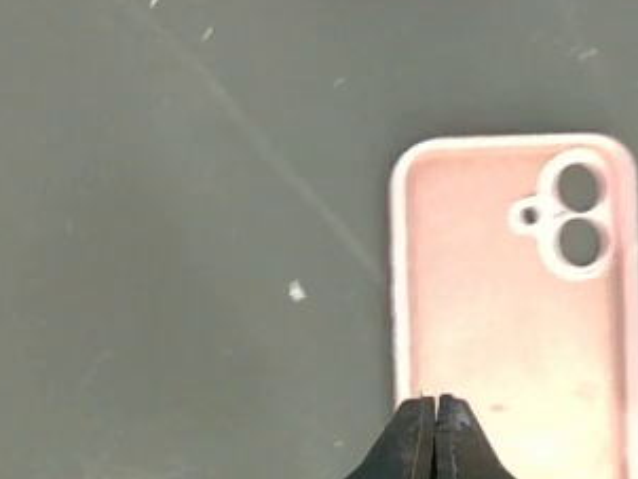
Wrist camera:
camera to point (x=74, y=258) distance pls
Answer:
0.286 m
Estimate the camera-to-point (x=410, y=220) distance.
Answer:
0.267 m
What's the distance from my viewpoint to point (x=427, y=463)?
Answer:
0.107 m
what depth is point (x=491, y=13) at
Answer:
0.271 m
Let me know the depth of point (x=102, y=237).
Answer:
0.285 m
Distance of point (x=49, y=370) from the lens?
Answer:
0.284 m
